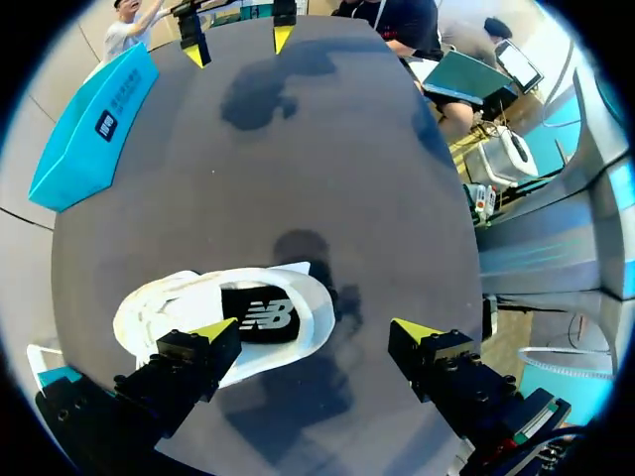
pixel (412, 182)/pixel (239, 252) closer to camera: Pixel (239, 252).
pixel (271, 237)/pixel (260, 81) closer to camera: Pixel (271, 237).
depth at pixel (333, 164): 27.7cm.
